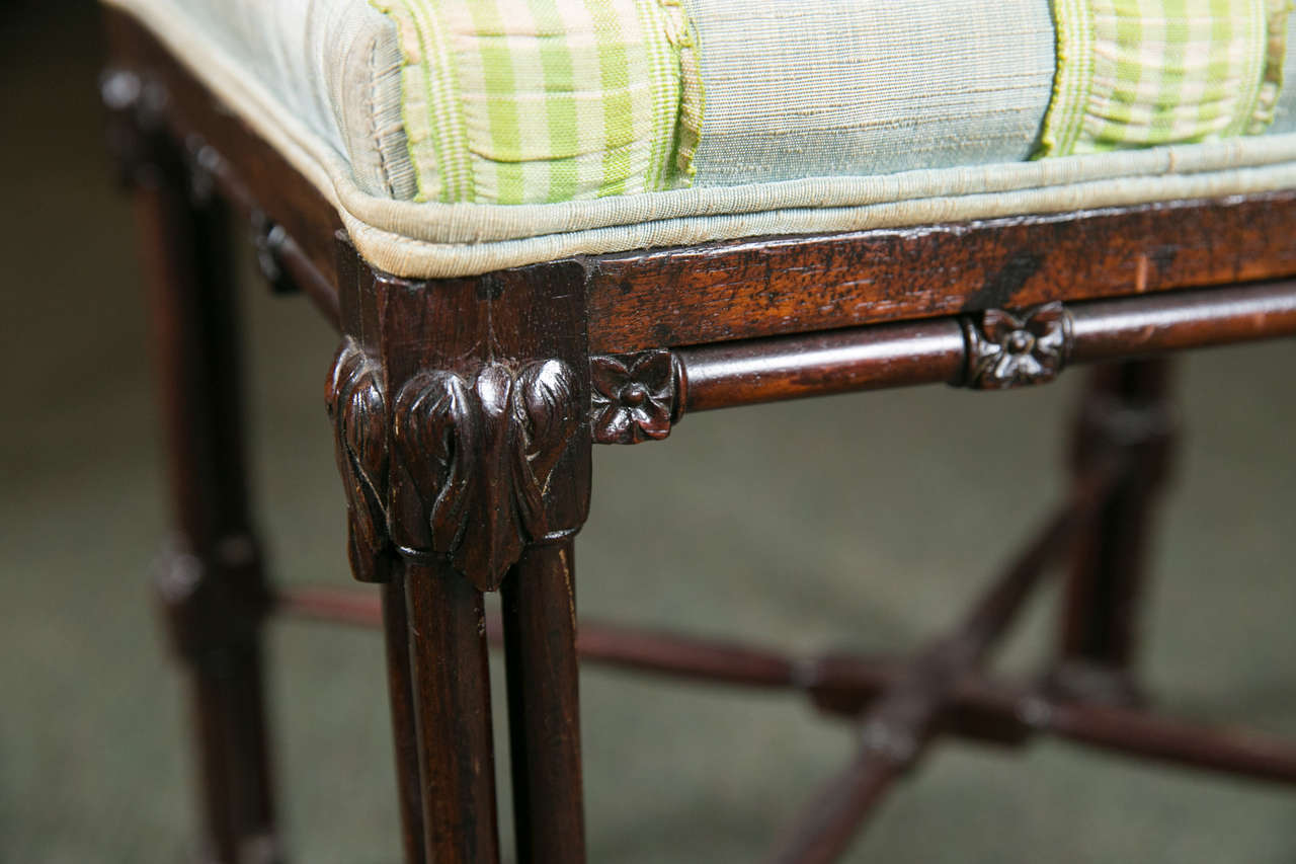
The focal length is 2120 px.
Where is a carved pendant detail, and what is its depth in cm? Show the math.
Position in the image: (450, 461)
Edges: (343, 481), (579, 427)
Size in pixels = sqrt((579 - 343)**2 + (481 - 427)**2) = 242 px
Real size ~ 5.8 cm
Depth = focal length * real size / size in pixels = 2120 * 5.8 / 242 = 50.8 cm
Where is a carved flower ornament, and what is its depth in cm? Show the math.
Position in the image: (1018, 346)
Edges: (968, 366), (1069, 327)
Size in pixels = sqrt((1069 - 968)**2 + (366 - 327)**2) = 108 px
Real size ~ 2.9 cm
Depth = focal length * real size / size in pixels = 2120 * 2.9 / 108 = 56.9 cm
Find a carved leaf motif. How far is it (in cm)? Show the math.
Position in the image: (360, 457)
Edges: (350, 340), (374, 578)
Size in pixels = sqrt((374 - 350)**2 + (578 - 340)**2) = 239 px
Real size ~ 5.8 cm
Depth = focal length * real size / size in pixels = 2120 * 5.8 / 239 = 51.4 cm
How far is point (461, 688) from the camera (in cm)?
53.6
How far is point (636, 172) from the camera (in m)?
0.511
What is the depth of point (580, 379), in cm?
51.5
